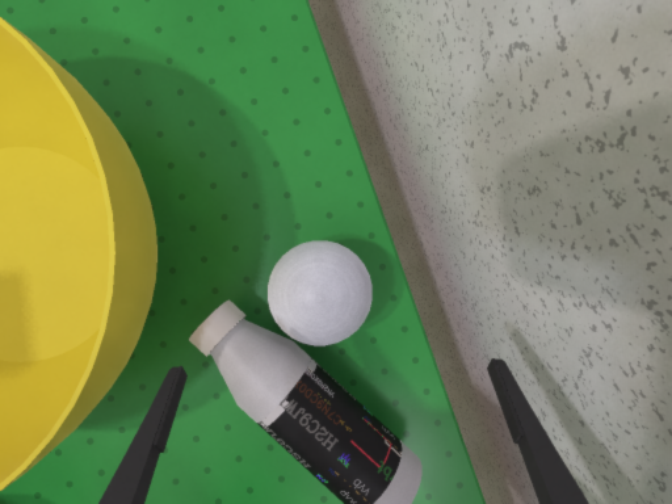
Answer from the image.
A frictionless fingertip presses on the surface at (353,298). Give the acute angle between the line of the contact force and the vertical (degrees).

39

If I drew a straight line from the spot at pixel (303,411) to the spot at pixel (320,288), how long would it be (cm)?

7

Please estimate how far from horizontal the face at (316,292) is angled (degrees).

7

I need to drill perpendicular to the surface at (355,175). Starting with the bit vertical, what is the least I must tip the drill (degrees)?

0

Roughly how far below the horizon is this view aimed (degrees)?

89

